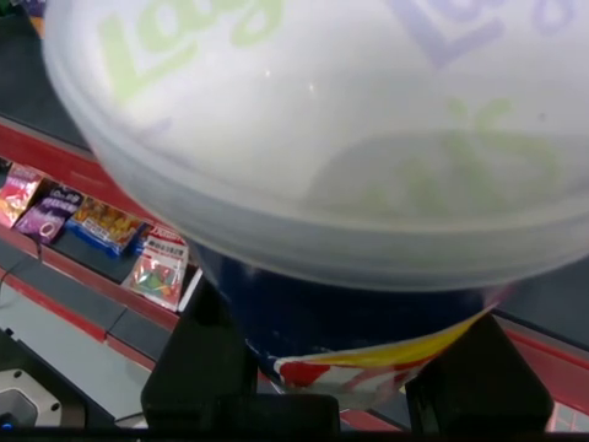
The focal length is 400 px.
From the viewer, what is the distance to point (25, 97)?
1.461 ft

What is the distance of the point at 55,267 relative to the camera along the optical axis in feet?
2.793

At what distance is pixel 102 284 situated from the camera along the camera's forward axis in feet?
2.599

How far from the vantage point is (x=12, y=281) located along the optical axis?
49.84 inches

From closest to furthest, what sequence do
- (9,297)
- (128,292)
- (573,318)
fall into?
(573,318) < (128,292) < (9,297)

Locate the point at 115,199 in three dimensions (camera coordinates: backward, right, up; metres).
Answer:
(-0.375, -0.168, 0.020)

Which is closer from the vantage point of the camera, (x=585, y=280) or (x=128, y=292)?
(x=585, y=280)

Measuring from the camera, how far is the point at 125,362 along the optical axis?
44.48 inches

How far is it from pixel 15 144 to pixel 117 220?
41.7 centimetres

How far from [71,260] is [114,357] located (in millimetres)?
461

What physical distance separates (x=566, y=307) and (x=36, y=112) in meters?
0.514

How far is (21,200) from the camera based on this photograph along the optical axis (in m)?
0.875

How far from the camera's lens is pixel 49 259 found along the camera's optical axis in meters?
0.846

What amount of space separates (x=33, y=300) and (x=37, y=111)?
1.049 meters

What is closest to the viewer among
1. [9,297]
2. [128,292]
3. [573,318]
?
[573,318]

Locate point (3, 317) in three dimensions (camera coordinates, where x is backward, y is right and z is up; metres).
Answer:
(-1.238, -0.910, -0.301)

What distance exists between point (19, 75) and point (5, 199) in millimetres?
526

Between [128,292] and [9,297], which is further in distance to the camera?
[9,297]

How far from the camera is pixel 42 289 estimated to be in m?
1.220

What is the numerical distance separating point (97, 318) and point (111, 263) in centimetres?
46.5

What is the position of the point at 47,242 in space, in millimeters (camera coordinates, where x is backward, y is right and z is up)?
(-829, -515, -45)

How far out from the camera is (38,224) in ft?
2.786
